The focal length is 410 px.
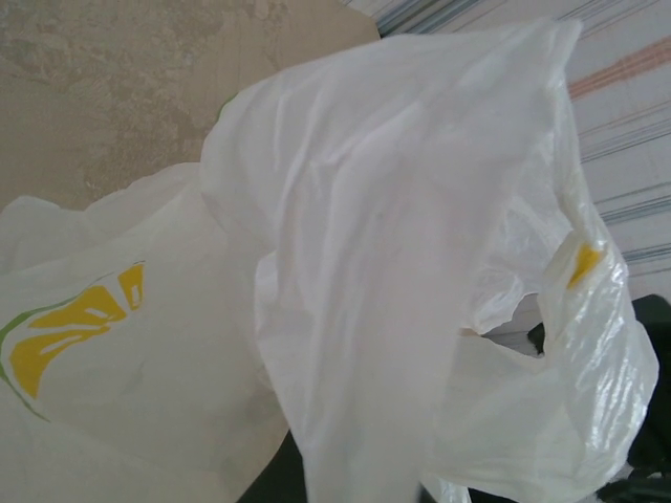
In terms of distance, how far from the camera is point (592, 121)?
0.669 meters

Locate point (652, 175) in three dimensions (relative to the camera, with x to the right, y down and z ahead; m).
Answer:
(0.511, -0.117, 0.642)

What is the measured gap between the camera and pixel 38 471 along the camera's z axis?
233 millimetres

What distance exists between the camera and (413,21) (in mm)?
777

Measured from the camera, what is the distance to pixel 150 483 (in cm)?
26.6

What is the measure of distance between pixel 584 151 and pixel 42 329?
777mm

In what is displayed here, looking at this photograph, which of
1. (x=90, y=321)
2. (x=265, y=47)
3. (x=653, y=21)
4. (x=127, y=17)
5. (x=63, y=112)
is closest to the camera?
(x=90, y=321)

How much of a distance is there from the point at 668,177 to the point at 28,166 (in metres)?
0.819

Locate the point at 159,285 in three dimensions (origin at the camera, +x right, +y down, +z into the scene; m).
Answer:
(-0.123, 0.026, 0.292)

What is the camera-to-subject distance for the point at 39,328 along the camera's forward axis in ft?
0.797

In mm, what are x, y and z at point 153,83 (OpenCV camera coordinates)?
(-163, -152, 371)

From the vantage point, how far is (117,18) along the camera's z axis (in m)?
0.359

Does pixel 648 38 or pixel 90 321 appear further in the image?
pixel 648 38

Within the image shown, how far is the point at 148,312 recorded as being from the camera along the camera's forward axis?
0.285 m

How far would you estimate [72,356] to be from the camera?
25.0 cm

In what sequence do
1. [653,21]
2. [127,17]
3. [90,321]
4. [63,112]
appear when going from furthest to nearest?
[653,21]
[127,17]
[63,112]
[90,321]

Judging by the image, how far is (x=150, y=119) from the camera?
0.359 meters

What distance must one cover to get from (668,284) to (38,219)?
2.794ft

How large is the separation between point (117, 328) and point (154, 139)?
174 millimetres

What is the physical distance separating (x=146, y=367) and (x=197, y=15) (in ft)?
1.203

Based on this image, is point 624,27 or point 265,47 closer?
point 265,47

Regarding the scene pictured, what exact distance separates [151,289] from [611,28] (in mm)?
755

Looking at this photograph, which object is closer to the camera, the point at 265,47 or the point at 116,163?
the point at 116,163
